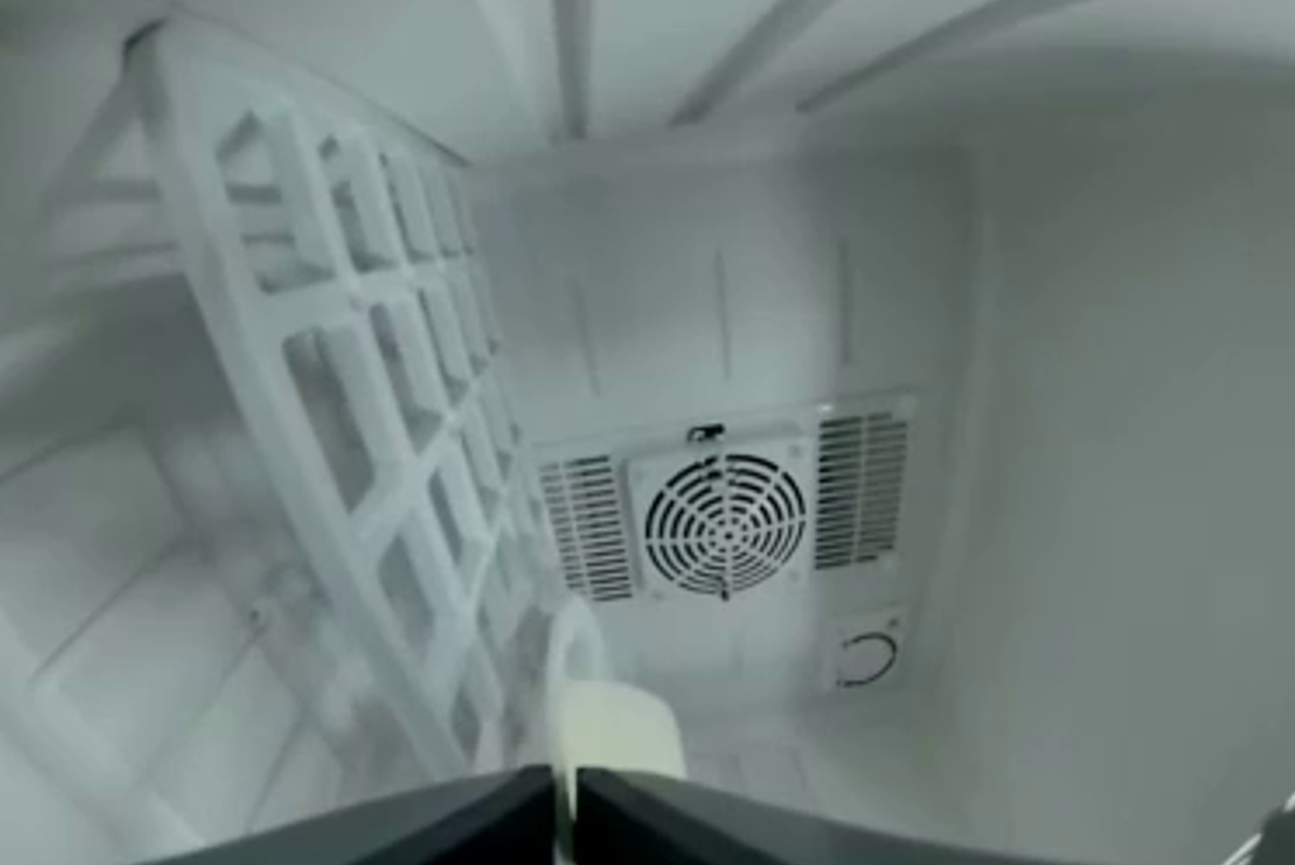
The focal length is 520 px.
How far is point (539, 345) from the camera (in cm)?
22.0
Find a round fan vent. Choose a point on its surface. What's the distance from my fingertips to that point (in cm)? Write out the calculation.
Where the fingertips would meet: pixel (607, 752), depth: about 11.0 cm
Round fan vent: pixel (723, 522), depth: about 24.8 cm
Forward = object depth - fingertip depth = 24.8 - 11.0 = 13.8 cm
Right of the fingertips: about 6.6 cm
Down from the fingertips: about -4.8 cm
Total distance = sqrt(forward^2 + right^2 + down^2) = sqrt(13.8^2 + 6.6^2 + (-4.8)^2) = 16.0 cm
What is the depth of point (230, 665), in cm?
23.1
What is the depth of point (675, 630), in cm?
29.8
